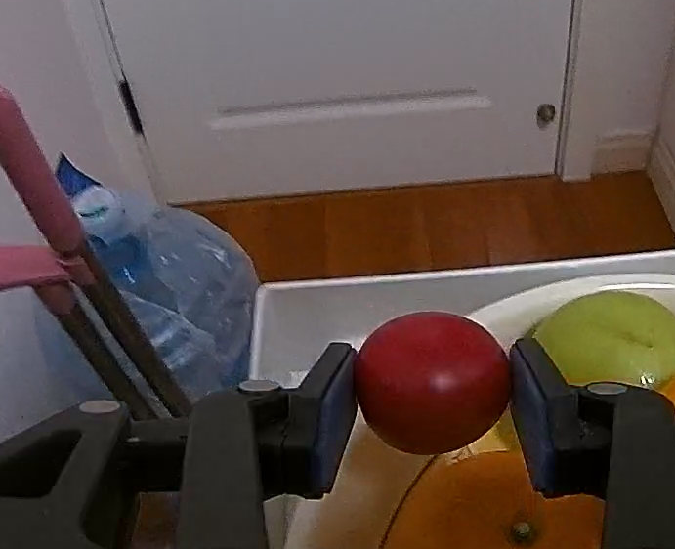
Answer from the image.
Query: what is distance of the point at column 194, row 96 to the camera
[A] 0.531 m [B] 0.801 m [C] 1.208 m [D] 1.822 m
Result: [C]
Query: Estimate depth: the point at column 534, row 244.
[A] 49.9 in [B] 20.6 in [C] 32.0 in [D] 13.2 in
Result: [A]
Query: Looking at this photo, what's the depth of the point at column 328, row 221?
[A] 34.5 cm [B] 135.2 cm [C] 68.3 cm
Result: [B]
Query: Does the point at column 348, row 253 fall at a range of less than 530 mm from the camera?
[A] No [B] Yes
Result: [A]
